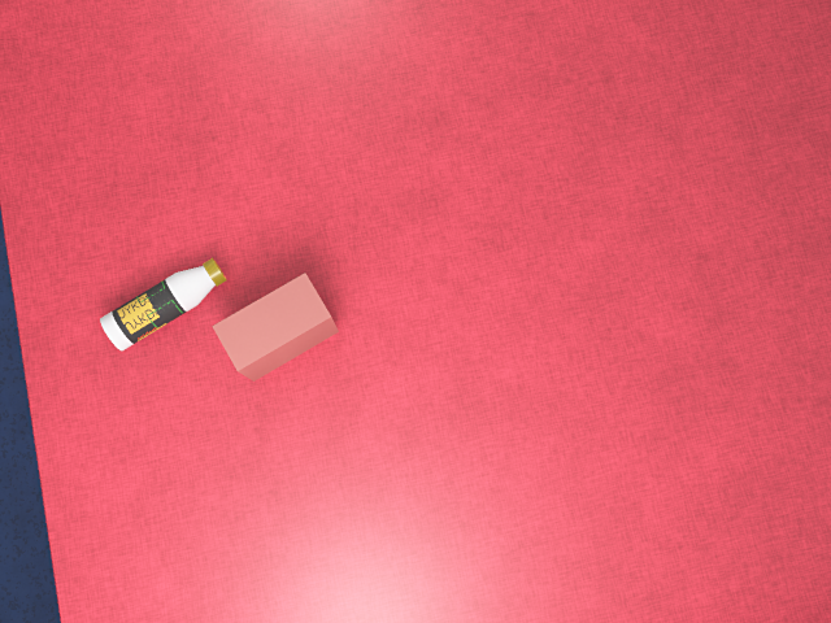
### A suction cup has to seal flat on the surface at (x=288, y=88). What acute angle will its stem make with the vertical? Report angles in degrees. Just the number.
0

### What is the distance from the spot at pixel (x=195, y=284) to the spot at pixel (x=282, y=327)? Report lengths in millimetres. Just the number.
131

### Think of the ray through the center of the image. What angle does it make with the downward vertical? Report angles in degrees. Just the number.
11

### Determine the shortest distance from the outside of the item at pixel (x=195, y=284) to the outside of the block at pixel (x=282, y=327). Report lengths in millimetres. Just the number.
51

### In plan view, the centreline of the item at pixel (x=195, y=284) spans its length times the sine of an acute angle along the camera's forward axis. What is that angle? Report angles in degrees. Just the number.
33

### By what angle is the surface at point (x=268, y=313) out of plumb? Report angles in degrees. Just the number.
90

